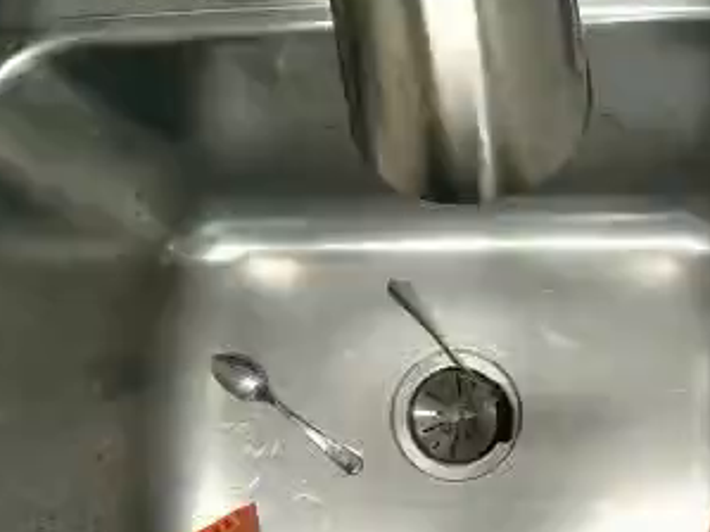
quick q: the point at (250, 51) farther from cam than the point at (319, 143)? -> nope
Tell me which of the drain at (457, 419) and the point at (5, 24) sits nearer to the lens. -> It looks like the point at (5, 24) is nearer.
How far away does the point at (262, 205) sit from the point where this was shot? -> It's about 21.1 inches away.
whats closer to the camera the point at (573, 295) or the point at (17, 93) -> The point at (17, 93), I think.
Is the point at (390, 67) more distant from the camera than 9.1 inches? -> nope
